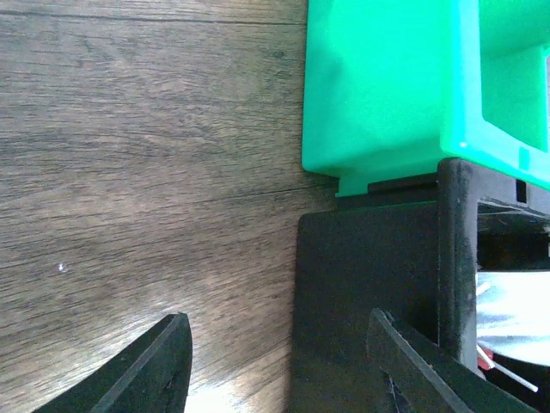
gripper aim correction toward the green plastic bin at pixel column 415, row 83 = 42 mm right, 63 mm up
remaining stroke from the gripper tips to the green plastic bin at pixel column 415, row 83 = 39 mm
